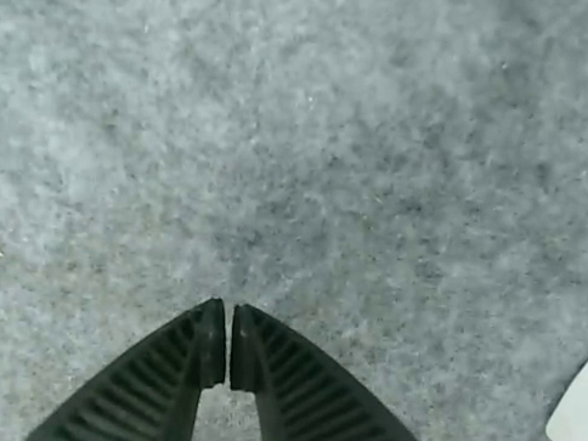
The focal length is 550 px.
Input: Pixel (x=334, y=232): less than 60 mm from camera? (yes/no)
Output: No.
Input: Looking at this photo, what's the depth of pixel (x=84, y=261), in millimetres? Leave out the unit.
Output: 132
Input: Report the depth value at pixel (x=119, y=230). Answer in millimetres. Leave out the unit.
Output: 131
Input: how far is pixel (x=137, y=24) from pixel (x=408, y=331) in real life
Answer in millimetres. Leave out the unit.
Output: 101
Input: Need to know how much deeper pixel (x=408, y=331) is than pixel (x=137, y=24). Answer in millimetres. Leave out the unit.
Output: 25
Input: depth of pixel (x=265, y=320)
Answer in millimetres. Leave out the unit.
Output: 121
